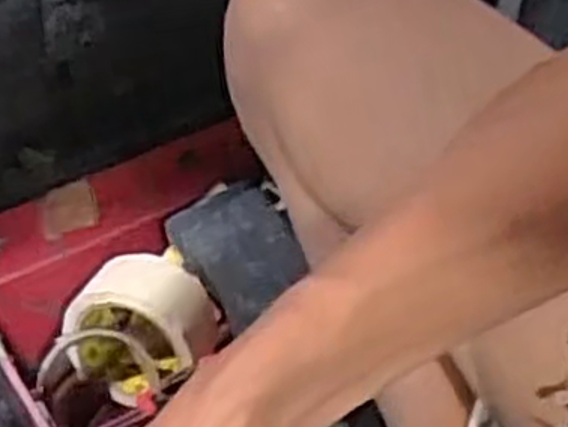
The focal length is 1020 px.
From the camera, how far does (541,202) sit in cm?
38.4

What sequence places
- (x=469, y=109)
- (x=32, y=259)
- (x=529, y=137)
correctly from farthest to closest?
(x=32, y=259), (x=469, y=109), (x=529, y=137)

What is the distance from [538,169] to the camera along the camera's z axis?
385 mm

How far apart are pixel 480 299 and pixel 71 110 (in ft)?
1.33

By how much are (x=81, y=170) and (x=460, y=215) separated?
0.41m

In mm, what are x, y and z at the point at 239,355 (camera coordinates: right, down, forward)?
(-16, 50, 358)

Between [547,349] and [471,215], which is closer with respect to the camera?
[471,215]

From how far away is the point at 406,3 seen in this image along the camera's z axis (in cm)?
48.5

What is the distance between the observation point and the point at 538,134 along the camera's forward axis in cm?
39.1

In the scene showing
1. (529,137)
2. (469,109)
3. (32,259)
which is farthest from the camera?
(32,259)

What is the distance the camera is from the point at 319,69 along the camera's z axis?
0.48 meters

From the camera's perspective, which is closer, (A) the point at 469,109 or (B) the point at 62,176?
(A) the point at 469,109

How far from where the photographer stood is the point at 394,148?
475mm

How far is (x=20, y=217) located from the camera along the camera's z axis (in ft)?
2.30

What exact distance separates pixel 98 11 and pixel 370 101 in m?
0.27

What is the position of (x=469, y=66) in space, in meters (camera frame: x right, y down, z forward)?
(0.084, -0.067, 0.473)

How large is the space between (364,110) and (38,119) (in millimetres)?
301

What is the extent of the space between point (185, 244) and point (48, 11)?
18.3cm

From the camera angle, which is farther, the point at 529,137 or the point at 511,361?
the point at 511,361

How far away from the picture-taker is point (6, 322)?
29.03 inches

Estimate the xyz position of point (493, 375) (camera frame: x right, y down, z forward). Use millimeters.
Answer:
(98, 76, 489)

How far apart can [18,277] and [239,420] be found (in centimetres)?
41.7

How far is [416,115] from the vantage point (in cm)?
47.4
